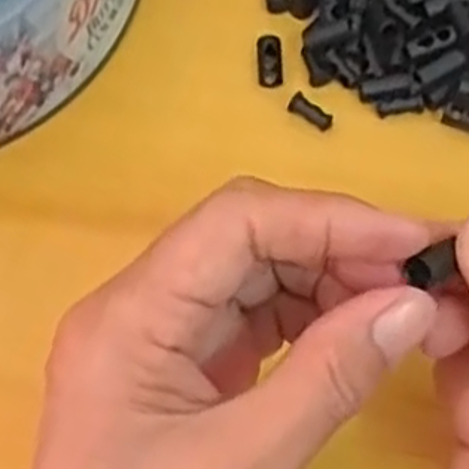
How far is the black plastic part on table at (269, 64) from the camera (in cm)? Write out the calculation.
Edges: (268, 34), (271, 88)
Real size ~ 2.0 cm
Size in the image = sqrt((271 - 268)**2 + (88 - 34)**2) = 54 px
Focal length ~ 950 px
Depth = focal length * real size / size in the image = 950 * 2.0 / 54 = 35.2 cm
